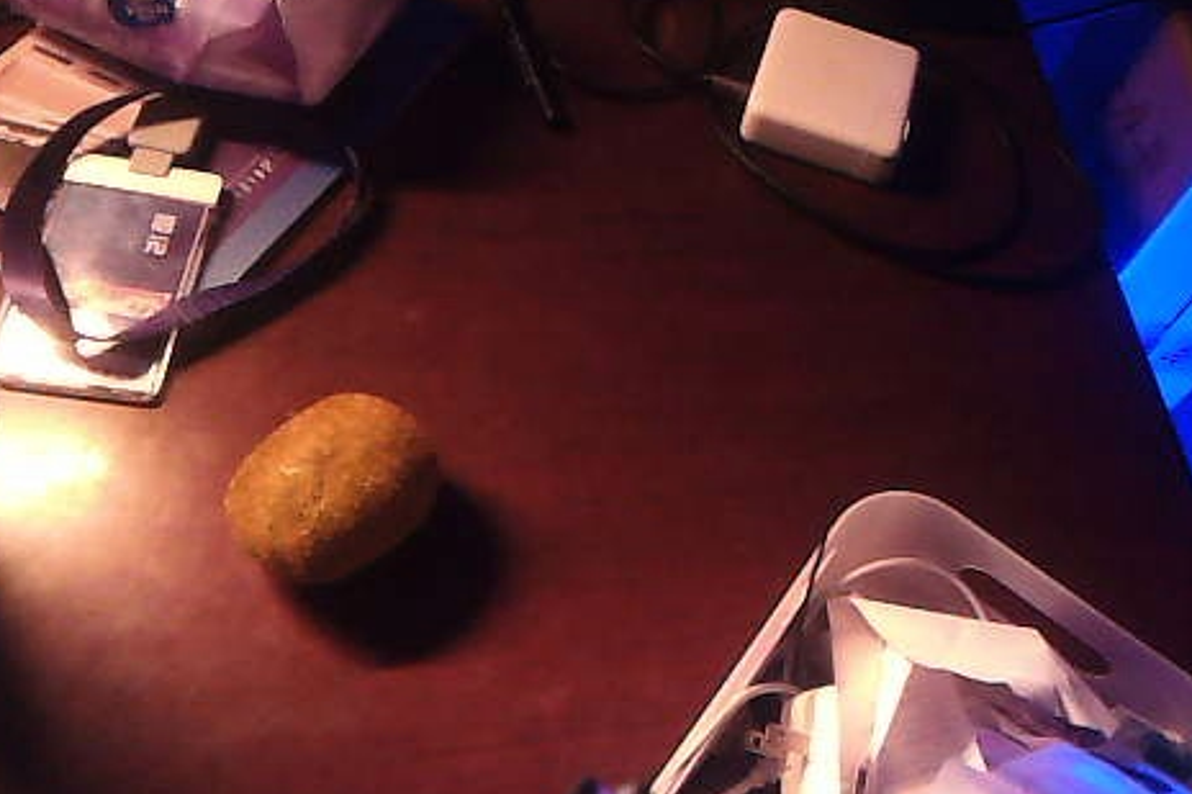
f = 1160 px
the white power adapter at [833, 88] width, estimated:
3 inches.
